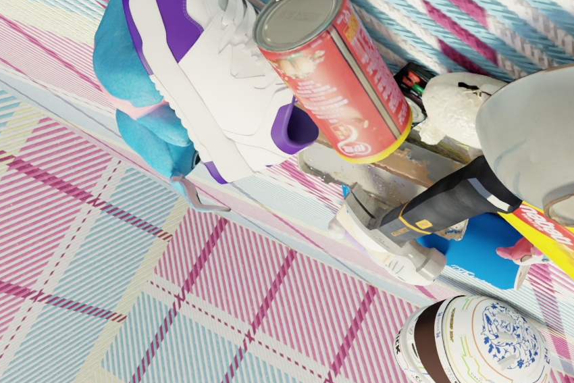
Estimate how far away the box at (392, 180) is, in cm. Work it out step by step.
Opposite edges: (299, 151), (466, 229)
True size parallel to the image plane ≈ 19.8 cm
Size in the image = √((466 - 299)² + (229 - 151)²) = 184 px
Focal length ≈ 620 px
Depth = focal length × true size / size in the image = 620 × 19.8 / 184 = 66.7 cm
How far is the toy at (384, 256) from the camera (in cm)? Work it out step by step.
Opposite edges: (328, 223), (440, 273)
True size parallel to the image plane ≈ 21.4 cm
Size in the image = √((440 - 328)² + (273 - 223)²) = 123 px
Depth = focal length × true size / size in the image = 620 × 21.4 / 123 = 107.9 cm
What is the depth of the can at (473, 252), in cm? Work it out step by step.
Opposite edges: (417, 238), (519, 287)
True size parallel to the image plane ≈ 13.5 cm
Size in the image = √((519 - 417)² + (287 - 238)²) = 113 px
Depth = focal length × true size / size in the image = 620 × 13.5 / 113 = 74.1 cm
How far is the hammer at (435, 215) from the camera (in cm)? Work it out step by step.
Opposite edges: (368, 255), (483, 155)
True size parallel to the image plane ≈ 14.0 cm
Size in the image = √((483 - 368)² + (255 - 155)²) = 152 px
Depth = focal length × true size / size in the image = 620 × 14.0 / 152 = 57.1 cm
